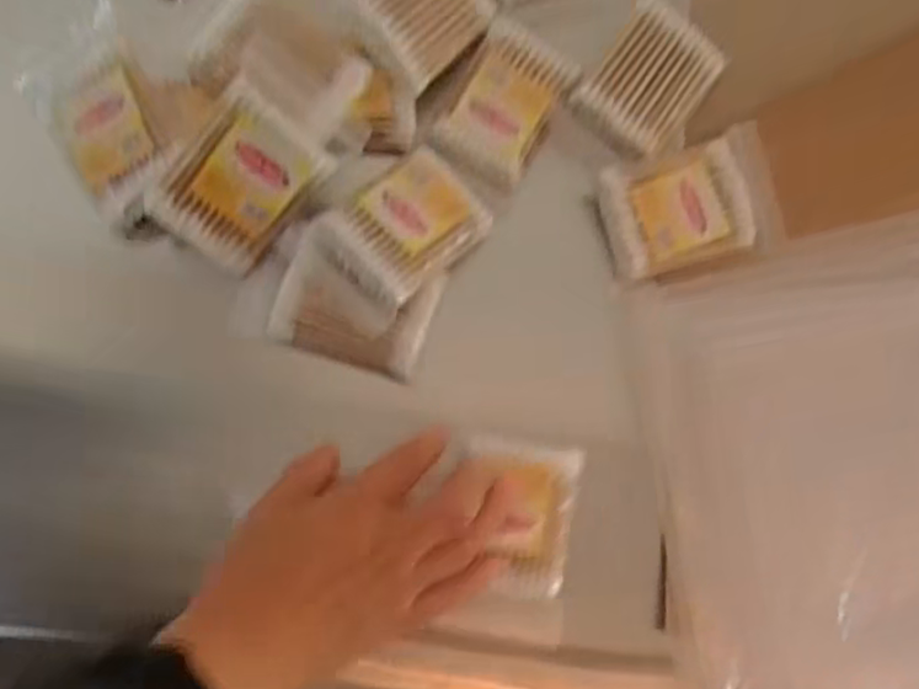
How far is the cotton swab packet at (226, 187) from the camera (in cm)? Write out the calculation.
Edges: (286, 115), (185, 244)
Physical span ≈ 7.7 cm
Span in pixels = √((286 − 185)² + (244 − 115)²) = 164 px
Focal length ≈ 830 px
Depth = focal length × physical span ÷ span in pixels = 830 × 7.7 ÷ 164 = 39.0 cm
